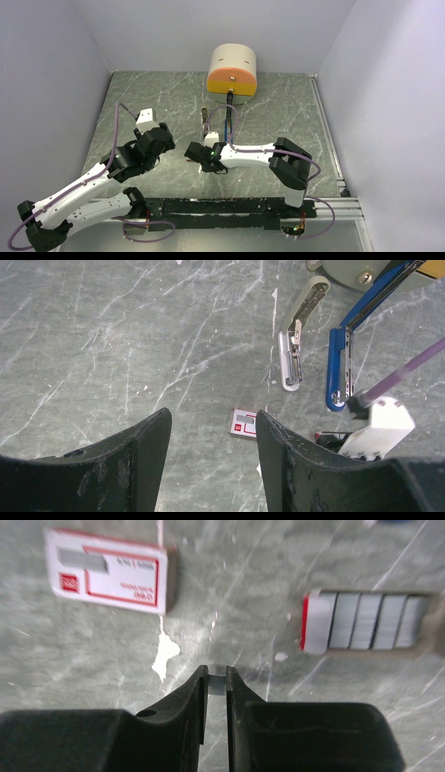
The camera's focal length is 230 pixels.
**Please give distance of the blue stapler seen at column 342, row 360 from the point at column 22, row 276. Use centimetres. Roughly is fine.**
51cm

**Work out how far the box seen at column 245, row 424 is from the camera's viewpoint. Use centimetres. Roughly is fine.**
34cm

**Could you estimate how much farther the point at column 256, row 362 is from the camera than the point at column 101, row 491 in centimetres? Roughly is fine.**
32cm

**If you stretched a string from the point at column 101, row 491 straight to the box seen at column 245, row 424, how long would it be in centimetres? Roughly is fine.**
29cm

**how far is the point at column 13, row 352 from the point at column 256, row 362 in real life
Use centimetres. Roughly is fine.**
35cm

**Please determine whether the point at column 13, row 352 is closer to the camera than the blue stapler seen at column 342, row 360.**
yes

